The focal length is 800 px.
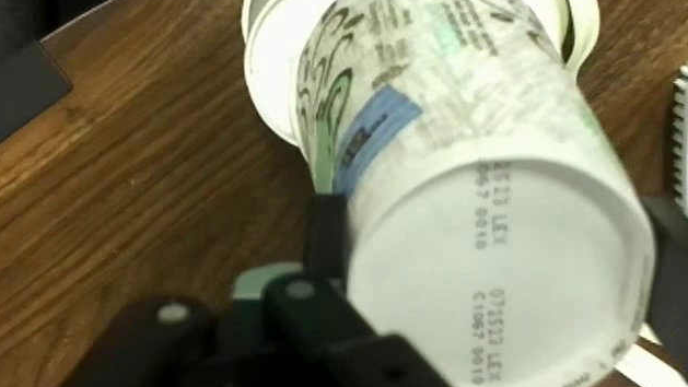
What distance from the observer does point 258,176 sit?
1.270 feet

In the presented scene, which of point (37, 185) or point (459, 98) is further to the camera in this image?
point (37, 185)

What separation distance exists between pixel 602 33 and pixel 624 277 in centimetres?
23.9

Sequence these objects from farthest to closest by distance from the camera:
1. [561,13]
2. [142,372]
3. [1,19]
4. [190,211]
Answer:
[1,19], [190,211], [561,13], [142,372]

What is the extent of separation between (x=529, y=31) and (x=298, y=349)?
116 millimetres

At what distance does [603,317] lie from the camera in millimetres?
156

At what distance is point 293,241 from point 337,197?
0.243m

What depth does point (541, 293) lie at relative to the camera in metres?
0.153

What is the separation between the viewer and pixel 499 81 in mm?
160

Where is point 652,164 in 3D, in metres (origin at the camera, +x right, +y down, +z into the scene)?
(0.149, -0.014, 0.387)

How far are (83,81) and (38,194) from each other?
6.2 centimetres

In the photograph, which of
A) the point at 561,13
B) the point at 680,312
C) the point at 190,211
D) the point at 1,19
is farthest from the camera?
the point at 1,19

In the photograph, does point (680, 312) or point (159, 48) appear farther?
point (159, 48)

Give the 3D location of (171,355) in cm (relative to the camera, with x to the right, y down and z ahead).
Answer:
(-2.3, 2.1, 10.7)

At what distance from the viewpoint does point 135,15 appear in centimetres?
35.9

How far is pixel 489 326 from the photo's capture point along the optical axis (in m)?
0.156

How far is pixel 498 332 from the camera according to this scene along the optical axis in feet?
0.513

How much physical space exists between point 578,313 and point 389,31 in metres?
0.078

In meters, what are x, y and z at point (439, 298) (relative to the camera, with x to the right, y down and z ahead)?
(0.018, 0.020, 0.152)

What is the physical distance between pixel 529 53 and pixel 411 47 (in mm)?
27

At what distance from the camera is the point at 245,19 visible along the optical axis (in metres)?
0.352

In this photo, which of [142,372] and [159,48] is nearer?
[142,372]

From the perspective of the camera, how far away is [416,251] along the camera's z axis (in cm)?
14.7
